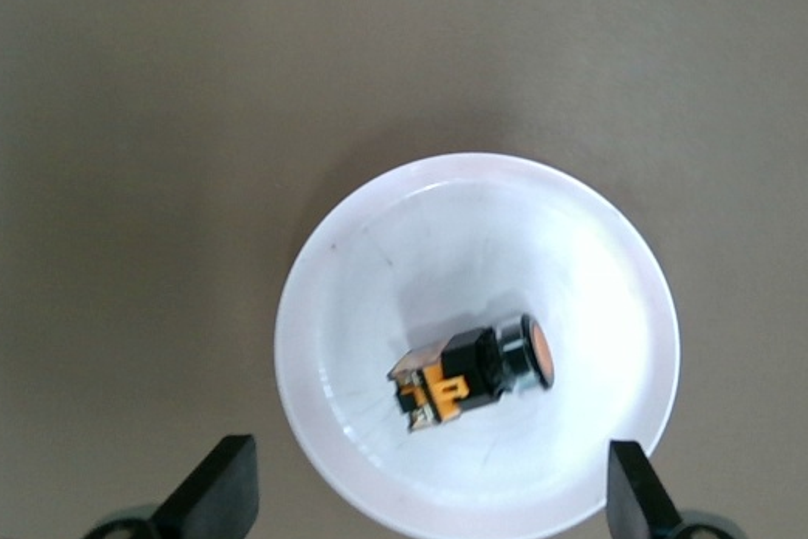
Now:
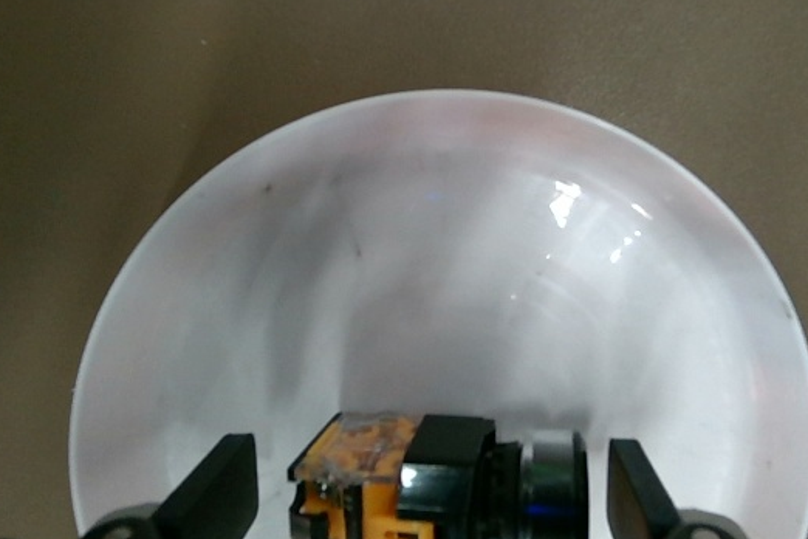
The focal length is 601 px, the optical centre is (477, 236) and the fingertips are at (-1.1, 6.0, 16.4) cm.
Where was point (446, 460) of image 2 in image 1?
[460, 346]
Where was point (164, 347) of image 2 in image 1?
[310, 344]
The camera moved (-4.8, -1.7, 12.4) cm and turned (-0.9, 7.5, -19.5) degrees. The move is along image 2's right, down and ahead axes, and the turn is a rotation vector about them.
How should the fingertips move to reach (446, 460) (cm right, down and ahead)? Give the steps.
Match in image 1: (460, 346)
Lens distortion: small
With the camera's turn undone = (460, 346) rotated by (0.9, -7.5, 19.5) degrees = (347, 313)
Disparity in y = 313 - 460 = -147 px
Pixels from centre = 313 - 236 = 77 px
Depth = (focal length * move down - pixels from centre * move ahead) / disparity = (601 * (-1.7) - 77 * 12.4) / (-147) = (-1021.7 - 954.8) / (-147) = -1976.5 / (-147) = 13.4 cm
Right of the camera = (x - centre x) * depth / focal length = (446 - 477) * 13.4 / 601 = -0.7 cm
Down from the camera = (y - centre y) * depth / focal length = (460 - 236) * 13.4 / 601 = 5.0 cm
From the fingertips = (right, down, depth) - fingertips = (-0.7, 5.0, 13.4) - (-1.1, 6.0, 16.4) = (0.4, -1.0, -3.0) cm
Would the fingertips close on that exact spot? maybe
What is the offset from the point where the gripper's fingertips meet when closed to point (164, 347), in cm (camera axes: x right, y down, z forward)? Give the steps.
Match in image 1: (310, 344)
Lens distortion: small
With the camera's turn undone = (310, 344) rotated by (0.9, -7.5, 19.5) degrees = (197, 261)
Disparity in y = 261 - 347 = -86 px
Pixels from centre = 261 - 236 = 25 px
Depth = (focal length * move down - pixels from centre * move ahead) / disparity = (601 * (-1.7) - 25 * 12.4) / (-86) = (-1021.7 - 310) / (-86) = -1331.7 / (-86) = 15.5 cm
Right of the camera = (x - centre x) * depth / focal length = (164 - 477) * 15.5 / 601 = -8.1 cm
Down from the camera = (y - centre y) * depth / focal length = (347 - 236) * 15.5 / 601 = 2.9 cm
From the fingertips = (right, down, depth) - fingertips = (-8.1, 2.9, 15.5) - (-1.1, 6.0, 16.4) = (-7.0, -3.1, -0.9) cm
Would the fingertips close on that exact spot? no
